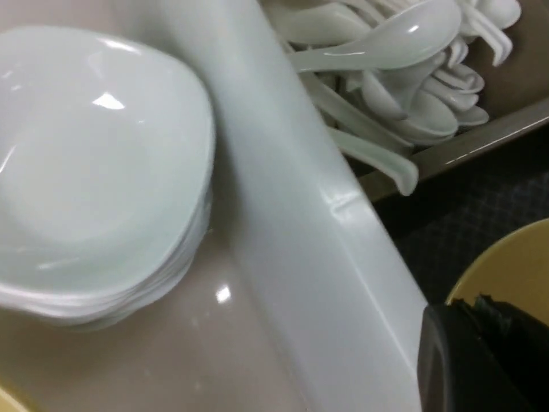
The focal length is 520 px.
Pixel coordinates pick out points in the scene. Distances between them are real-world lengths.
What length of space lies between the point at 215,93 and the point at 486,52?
0.734 ft

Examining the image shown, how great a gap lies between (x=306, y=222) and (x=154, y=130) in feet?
0.303

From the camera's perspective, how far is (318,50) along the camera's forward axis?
34.0 centimetres

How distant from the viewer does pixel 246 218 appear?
0.278 meters

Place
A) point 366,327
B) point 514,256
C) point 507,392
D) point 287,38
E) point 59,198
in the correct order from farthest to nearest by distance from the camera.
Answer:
1. point 287,38
2. point 514,256
3. point 59,198
4. point 366,327
5. point 507,392

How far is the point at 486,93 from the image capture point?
37.7 centimetres

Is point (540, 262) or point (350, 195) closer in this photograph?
point (350, 195)

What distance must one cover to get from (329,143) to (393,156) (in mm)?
72

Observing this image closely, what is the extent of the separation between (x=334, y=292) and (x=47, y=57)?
6.99 inches

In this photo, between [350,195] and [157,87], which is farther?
[157,87]

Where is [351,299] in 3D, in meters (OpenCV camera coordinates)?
(0.030, 0.037, 0.204)

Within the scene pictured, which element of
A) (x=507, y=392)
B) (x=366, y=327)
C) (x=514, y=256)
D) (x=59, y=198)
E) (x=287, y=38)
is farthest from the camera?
(x=287, y=38)

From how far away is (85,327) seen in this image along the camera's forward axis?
28.1 centimetres

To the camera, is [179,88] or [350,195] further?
[179,88]

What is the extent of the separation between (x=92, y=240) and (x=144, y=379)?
113 mm

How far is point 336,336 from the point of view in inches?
9.15

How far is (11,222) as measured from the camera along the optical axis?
240 millimetres

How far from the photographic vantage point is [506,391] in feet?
0.270

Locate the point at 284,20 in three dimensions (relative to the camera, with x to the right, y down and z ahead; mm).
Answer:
(7, -124, 350)

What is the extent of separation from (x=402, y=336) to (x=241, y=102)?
0.389ft

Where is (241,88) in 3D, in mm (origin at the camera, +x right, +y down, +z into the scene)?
(-15, -51, 227)

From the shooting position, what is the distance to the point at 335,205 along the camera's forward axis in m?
0.209

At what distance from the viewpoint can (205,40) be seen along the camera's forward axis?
0.784 ft
